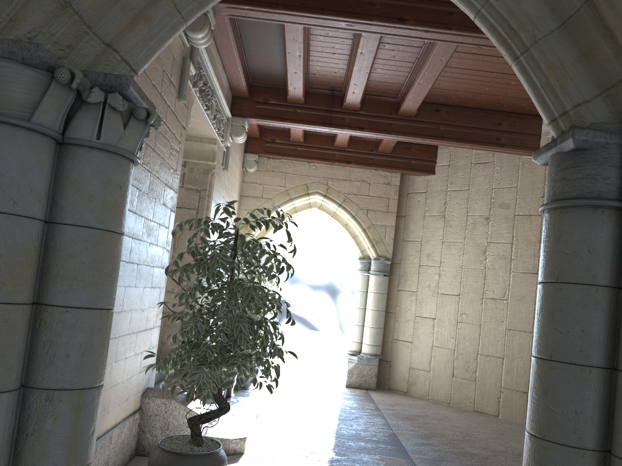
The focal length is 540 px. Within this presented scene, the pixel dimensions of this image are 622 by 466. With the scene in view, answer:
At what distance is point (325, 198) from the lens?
7269 mm

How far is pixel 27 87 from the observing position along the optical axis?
1422 millimetres

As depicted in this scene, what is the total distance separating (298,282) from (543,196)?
424 centimetres

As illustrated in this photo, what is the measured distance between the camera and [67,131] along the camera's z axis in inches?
60.0

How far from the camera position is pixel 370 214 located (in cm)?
727

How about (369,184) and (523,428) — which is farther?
(369,184)

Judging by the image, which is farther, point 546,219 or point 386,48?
point 386,48

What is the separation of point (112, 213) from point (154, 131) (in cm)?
170

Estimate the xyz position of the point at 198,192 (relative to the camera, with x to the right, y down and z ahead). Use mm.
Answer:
(-1087, -637, 5189)

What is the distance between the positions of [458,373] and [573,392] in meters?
5.27

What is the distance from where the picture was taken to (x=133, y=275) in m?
3.07

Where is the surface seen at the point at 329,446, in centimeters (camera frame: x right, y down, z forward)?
(15, 148, 422)

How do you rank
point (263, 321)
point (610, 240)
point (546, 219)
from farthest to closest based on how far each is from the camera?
point (263, 321)
point (546, 219)
point (610, 240)

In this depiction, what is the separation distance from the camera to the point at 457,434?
202 inches

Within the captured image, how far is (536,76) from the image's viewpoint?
1.65 meters

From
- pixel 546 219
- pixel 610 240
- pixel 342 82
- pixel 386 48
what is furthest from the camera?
pixel 342 82

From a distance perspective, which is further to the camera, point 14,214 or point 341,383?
point 341,383

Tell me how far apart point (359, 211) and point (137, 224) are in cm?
456

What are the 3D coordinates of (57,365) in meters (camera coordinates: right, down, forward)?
(-0.71, 0.30, 1.50)

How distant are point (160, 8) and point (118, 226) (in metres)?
0.66

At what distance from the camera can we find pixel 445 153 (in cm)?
712

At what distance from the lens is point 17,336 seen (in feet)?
4.70

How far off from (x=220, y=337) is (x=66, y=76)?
1.54m
